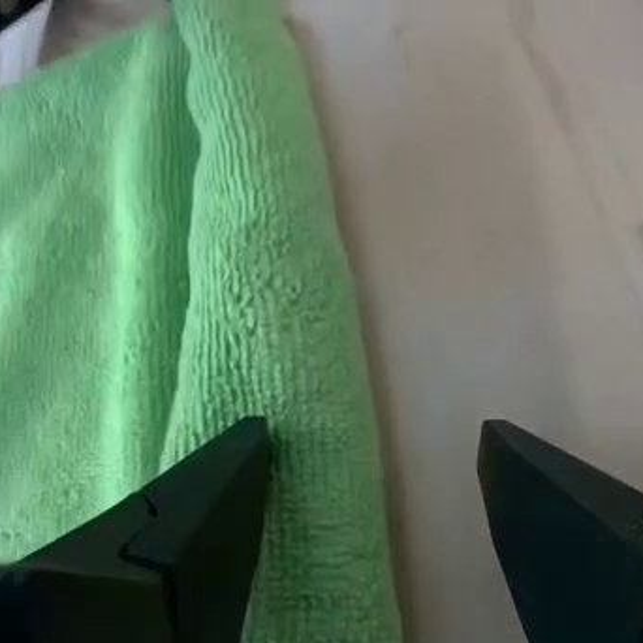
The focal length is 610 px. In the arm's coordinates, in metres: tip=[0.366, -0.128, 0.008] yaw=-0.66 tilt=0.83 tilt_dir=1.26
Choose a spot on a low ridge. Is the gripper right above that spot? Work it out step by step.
Low ridge: at (269, 339)
Going straight down, the gripper lands at: (416, 474)
Gap right in the picture ≈ -0.021 m
Gap up in the picture ≈ 0.023 m
Picture right, in the arm's axes = (cos(yaw), sin(yaw)) = (cos(-0.66), sin(-0.66)) = (0.790, -0.613)
Picture up, in the arm's axes = (-sin(yaw), cos(yaw)) = (0.613, 0.790)
Move = gap right × picture right + gap up × picture up = -0.021 × (0.790, -0.613) + 0.023 × (0.613, 0.790) = (-0.002, 0.031) m
Goal = tip + move = (0.366, -0.128) + (-0.002, 0.031) = (0.364, -0.097) m
Distance to move = √((-0.002)² + 0.031²) = 0.031 m
Lined up (within 0.02 m)? 0.031 ≥ 0.02, so no
